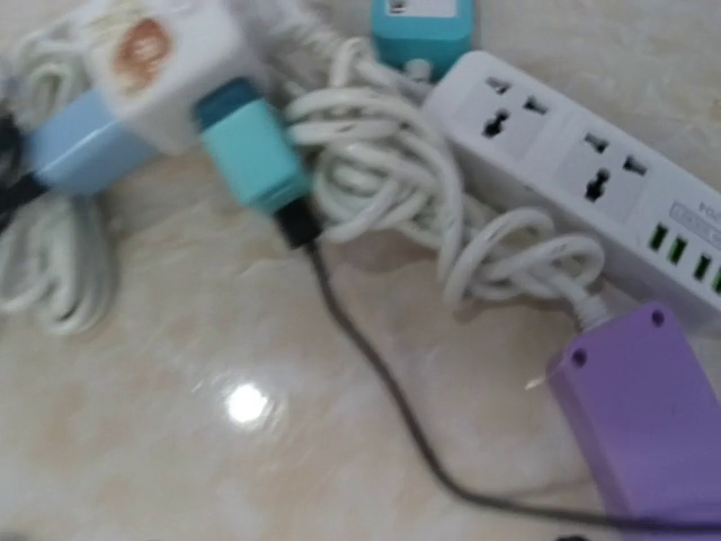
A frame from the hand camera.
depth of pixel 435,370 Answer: 232 millimetres
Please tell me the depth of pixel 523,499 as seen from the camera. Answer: 212 millimetres
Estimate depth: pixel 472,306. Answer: 238 millimetres
